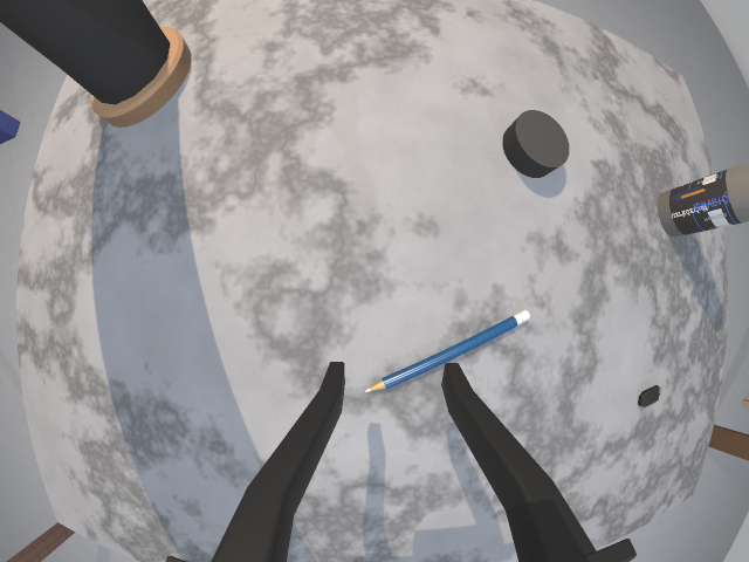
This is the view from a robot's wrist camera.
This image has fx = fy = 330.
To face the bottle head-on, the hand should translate 0.25m right and 0.08m up.
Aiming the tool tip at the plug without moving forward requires 0.22m right and 0.08m down.
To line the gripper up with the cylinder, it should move 0.09m right and 0.09m up.
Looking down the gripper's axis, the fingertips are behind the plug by 0.04m.
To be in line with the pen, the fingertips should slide 0.04m right.
